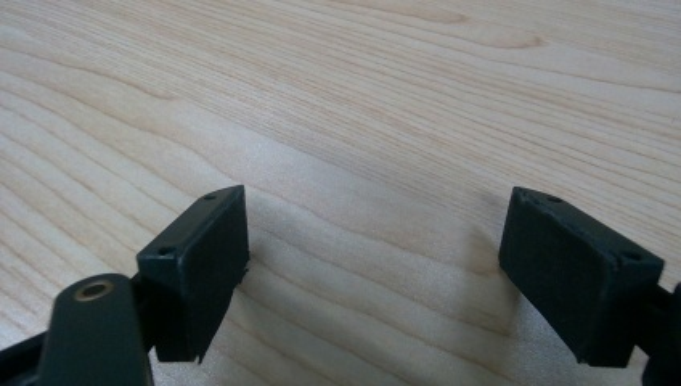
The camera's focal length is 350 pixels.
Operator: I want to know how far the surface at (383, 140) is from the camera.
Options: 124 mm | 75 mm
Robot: 124 mm
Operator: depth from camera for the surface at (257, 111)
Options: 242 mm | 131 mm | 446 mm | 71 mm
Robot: 131 mm
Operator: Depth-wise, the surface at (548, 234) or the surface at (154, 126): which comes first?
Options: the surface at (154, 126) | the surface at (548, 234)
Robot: the surface at (548, 234)
